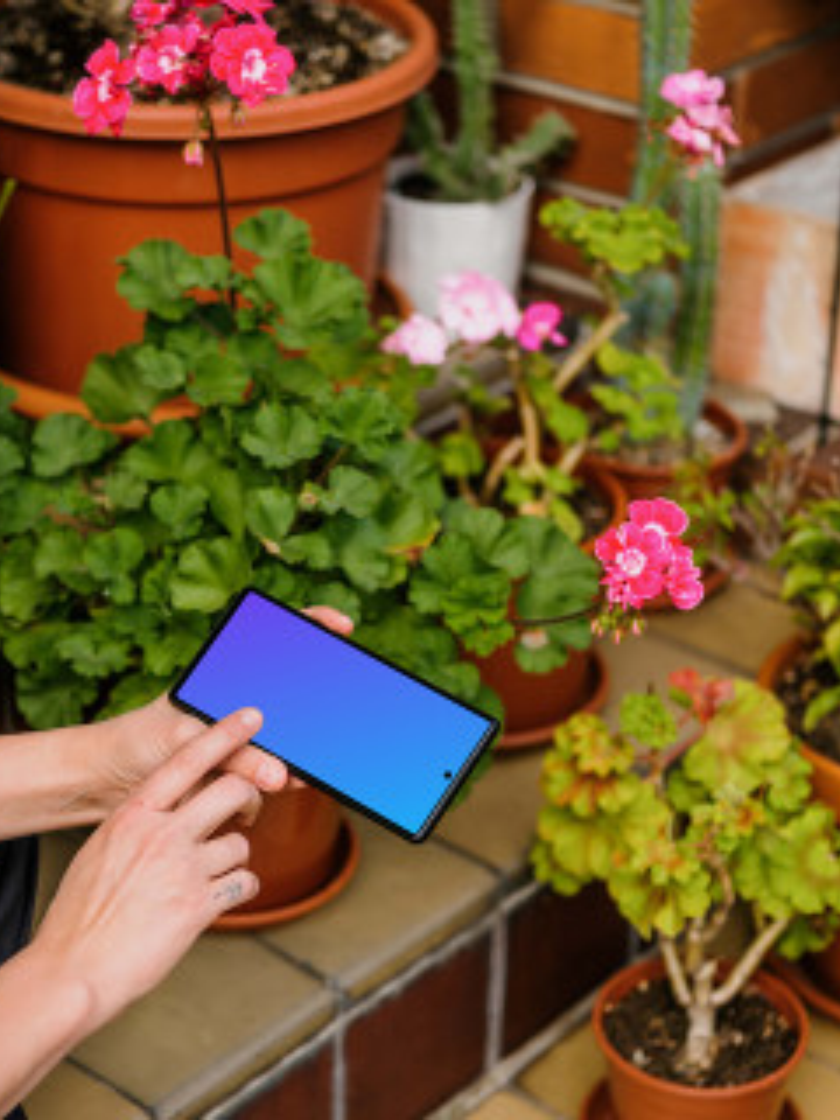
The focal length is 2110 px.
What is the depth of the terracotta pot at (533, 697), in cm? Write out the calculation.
Opposite edges: (481, 678), (607, 678)
Physical span ≈ 14.6 cm
Apparent span = 607 - 481 = 126 px
Depth = focal length × physical span / apparent span = 2110 × 14.6 / 126 = 244.5 cm
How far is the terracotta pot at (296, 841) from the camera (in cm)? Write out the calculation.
Opposite edges: (289, 785), (289, 905)
Physical span ≈ 12.3 cm
Apparent span = 905 - 785 = 120 px
Depth = focal length × physical span / apparent span = 2110 × 12.3 / 120 = 216.3 cm
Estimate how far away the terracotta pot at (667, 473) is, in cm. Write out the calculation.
Opposite edges: (617, 487), (747, 427)
Physical span ≈ 18.5 cm
Apparent span = √((747 - 617)² + (487 - 427)²) = 143 px
Depth = focal length × physical span / apparent span = 2110 × 18.5 / 143 = 273.0 cm
